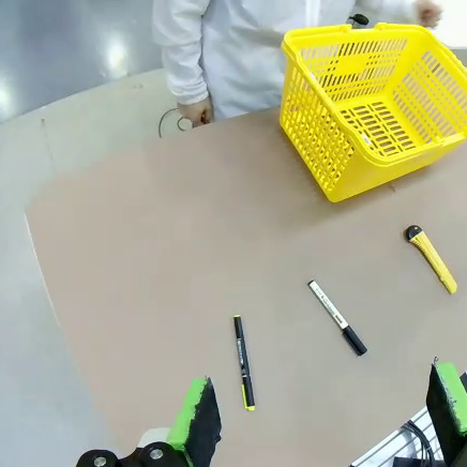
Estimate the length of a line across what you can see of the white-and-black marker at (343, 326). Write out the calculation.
Real size ≈ 13.8 cm
Opposite edges: (310, 281), (363, 354)
Size in the image = sqrt((363 - 310)^2 + (354 - 281)^2) = 90 px
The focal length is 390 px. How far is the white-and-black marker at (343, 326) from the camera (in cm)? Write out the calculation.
Distance = focal length * real size / size in the image = 390 * 13.8 / 90 = 59.8 cm
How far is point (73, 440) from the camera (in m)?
1.100
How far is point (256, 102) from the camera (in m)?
0.826
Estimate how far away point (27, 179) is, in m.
1.350
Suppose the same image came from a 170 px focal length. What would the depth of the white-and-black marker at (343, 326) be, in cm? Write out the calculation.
Distance = focal length * real size / size in the image = 170 * 13.8 / 90 = 26.1 cm
